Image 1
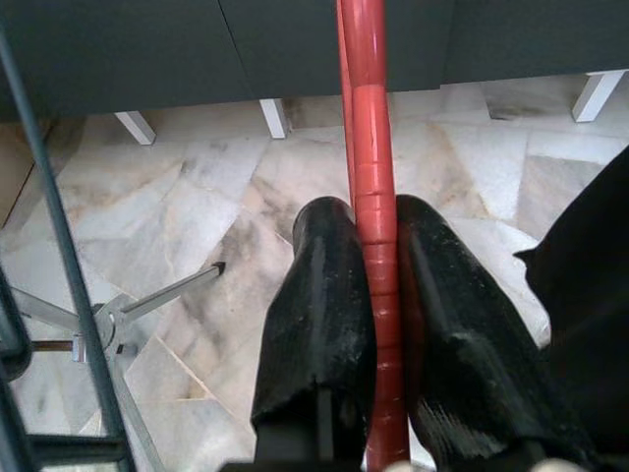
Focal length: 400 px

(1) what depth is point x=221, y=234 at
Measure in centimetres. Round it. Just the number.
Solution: 99
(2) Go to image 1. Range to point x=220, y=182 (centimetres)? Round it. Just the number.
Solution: 108
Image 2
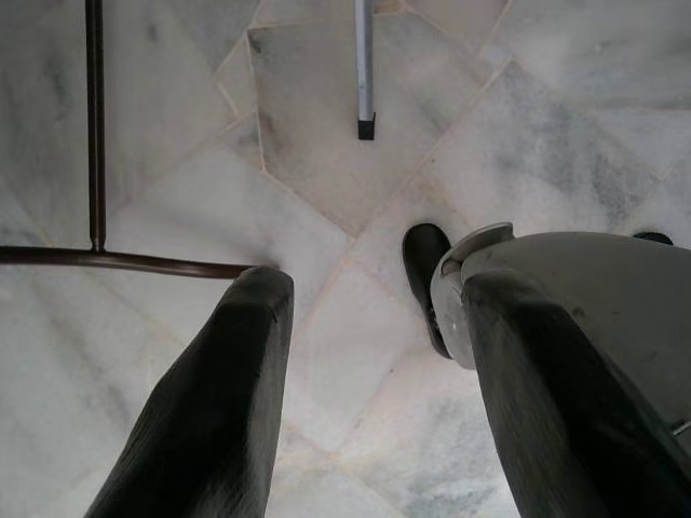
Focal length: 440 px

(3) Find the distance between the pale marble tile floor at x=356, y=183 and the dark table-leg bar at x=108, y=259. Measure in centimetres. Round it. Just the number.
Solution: 33
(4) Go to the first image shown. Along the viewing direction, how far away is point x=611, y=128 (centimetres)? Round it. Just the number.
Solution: 94
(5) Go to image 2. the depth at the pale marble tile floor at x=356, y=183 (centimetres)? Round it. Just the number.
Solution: 63
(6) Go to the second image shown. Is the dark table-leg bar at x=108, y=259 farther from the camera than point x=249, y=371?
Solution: Yes
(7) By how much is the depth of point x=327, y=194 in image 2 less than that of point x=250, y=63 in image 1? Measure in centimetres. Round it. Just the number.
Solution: 10
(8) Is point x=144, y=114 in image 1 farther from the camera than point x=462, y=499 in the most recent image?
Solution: Yes
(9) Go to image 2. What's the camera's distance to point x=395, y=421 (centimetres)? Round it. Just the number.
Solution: 64
